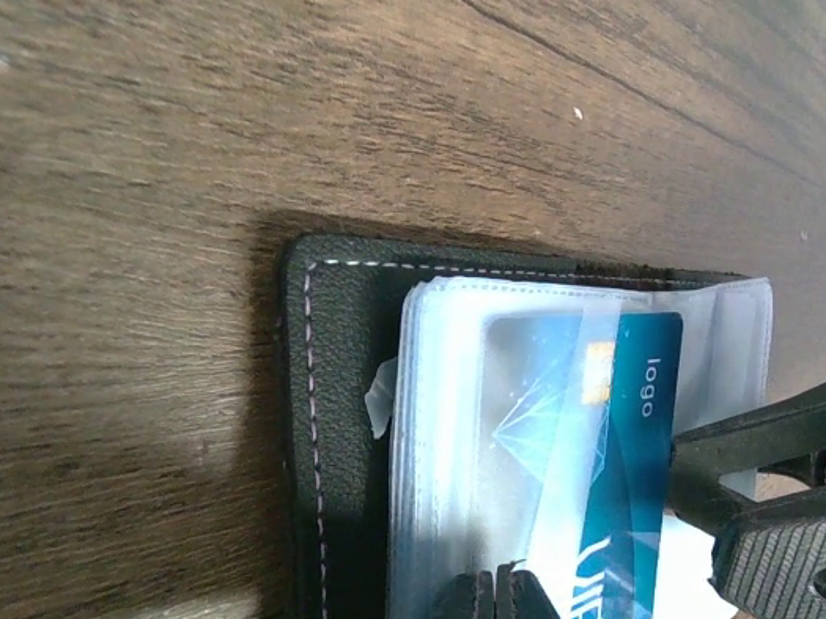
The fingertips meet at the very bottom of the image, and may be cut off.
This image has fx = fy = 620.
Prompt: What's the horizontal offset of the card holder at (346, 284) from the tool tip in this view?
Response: Left by 1.8 cm.

